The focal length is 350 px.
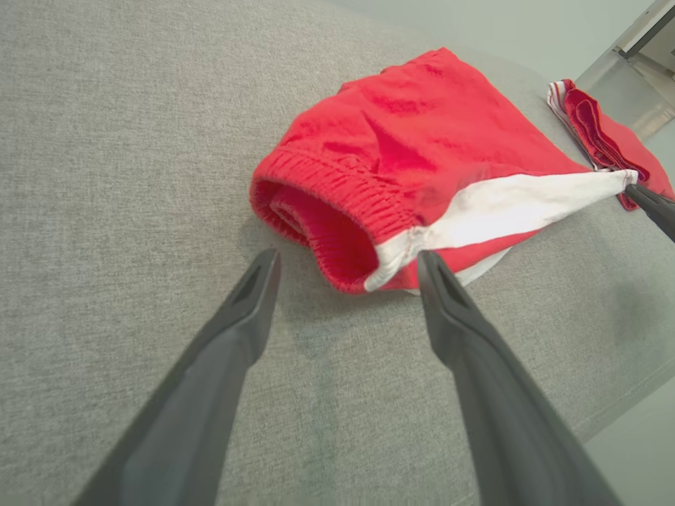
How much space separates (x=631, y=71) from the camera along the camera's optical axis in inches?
123.32

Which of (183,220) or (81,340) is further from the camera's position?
(183,220)

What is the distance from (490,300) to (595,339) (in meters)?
0.113

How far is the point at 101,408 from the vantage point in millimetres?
125

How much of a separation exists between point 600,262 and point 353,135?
283mm

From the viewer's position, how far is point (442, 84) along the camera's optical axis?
26.3cm

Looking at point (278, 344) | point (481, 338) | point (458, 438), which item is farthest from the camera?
point (458, 438)

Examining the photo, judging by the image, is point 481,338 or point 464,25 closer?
point 481,338

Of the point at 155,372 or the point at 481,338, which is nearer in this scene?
the point at 481,338

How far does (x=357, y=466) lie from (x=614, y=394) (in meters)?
0.225

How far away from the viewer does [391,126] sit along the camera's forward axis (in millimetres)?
213

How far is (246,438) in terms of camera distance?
0.462 ft

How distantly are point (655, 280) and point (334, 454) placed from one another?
1.273ft

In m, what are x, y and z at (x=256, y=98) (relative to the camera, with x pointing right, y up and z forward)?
(-0.053, 0.102, 0.222)

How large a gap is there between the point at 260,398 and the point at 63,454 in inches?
2.76

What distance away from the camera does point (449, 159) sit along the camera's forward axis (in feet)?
0.750

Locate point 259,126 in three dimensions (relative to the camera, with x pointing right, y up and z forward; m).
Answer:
(-0.049, 0.079, 0.211)

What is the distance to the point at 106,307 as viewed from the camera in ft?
0.449

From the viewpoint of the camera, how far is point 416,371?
0.606 feet

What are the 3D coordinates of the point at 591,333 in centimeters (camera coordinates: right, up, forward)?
(19.8, -6.3, 26.4)

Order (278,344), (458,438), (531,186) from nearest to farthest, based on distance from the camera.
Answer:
(278,344) < (458,438) < (531,186)

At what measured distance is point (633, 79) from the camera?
115.78 inches

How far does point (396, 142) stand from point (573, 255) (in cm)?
19.9
